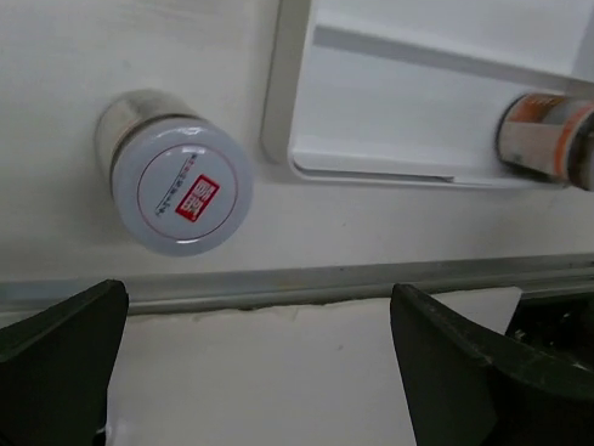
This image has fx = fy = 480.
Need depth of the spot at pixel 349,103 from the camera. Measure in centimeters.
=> 32.7
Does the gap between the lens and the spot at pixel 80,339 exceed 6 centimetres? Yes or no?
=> Yes
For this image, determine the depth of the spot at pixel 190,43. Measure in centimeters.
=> 27.2
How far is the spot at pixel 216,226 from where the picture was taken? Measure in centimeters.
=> 21.7
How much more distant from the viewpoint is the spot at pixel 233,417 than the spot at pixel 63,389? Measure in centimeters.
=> 28.8
